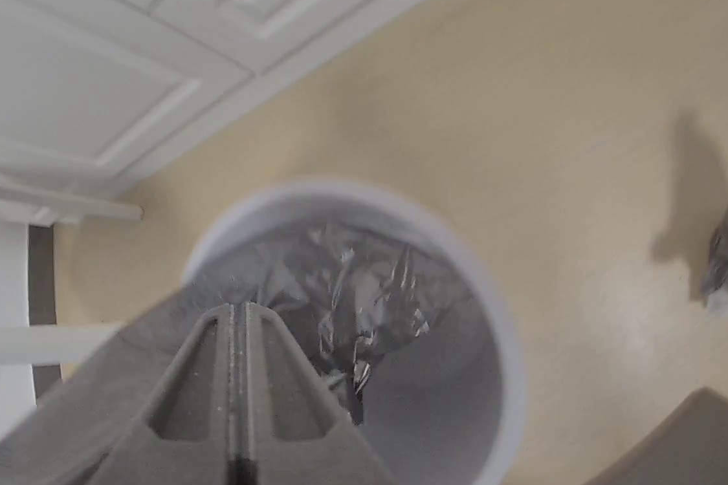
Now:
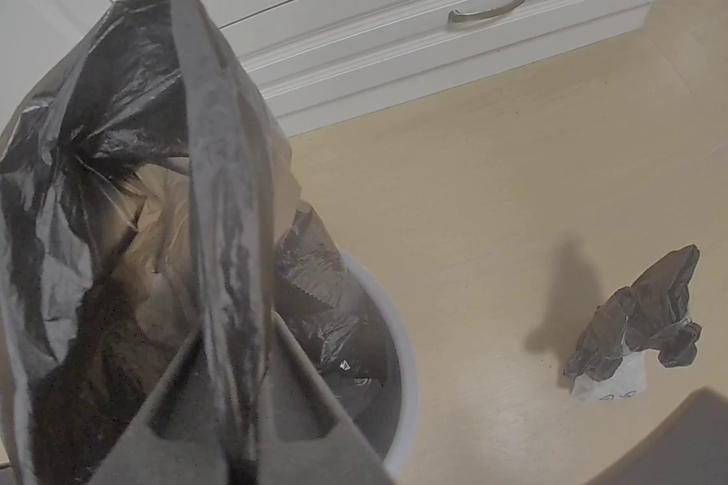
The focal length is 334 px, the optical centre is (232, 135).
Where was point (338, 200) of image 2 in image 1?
[405, 115]
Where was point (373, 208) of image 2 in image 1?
[448, 115]
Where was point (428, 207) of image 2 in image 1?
[514, 99]
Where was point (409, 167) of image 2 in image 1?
[480, 55]
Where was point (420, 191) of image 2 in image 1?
[500, 82]
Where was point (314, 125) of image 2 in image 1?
[357, 35]
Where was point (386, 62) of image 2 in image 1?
out of view
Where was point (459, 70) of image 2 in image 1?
out of view
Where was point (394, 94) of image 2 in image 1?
out of view
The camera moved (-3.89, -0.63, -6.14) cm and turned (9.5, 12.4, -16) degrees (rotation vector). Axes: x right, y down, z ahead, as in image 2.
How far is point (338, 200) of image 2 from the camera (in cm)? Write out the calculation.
In image 1: (405, 115)
Lens distortion: too large to triangulate
Depth by eye ~ 47.3 cm
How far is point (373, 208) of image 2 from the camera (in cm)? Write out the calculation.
In image 1: (448, 115)
Lens distortion: too large to triangulate
Depth by eye ~ 44.4 cm
